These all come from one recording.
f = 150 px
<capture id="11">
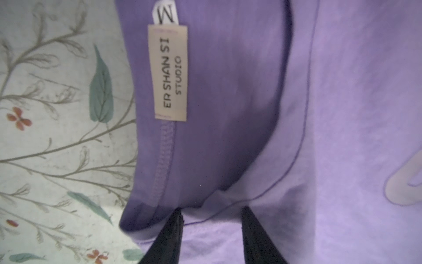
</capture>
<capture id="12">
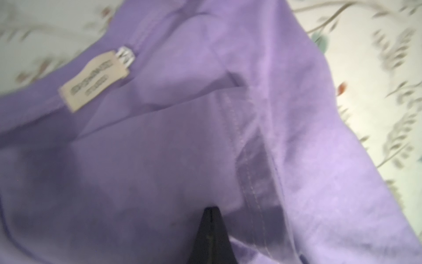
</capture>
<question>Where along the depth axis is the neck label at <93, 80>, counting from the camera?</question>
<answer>8.9 cm.</answer>
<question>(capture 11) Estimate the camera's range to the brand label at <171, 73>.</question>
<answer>7.1 cm.</answer>
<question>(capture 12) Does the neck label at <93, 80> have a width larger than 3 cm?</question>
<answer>No.</answer>
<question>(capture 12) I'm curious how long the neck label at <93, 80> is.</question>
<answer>4.0 cm.</answer>
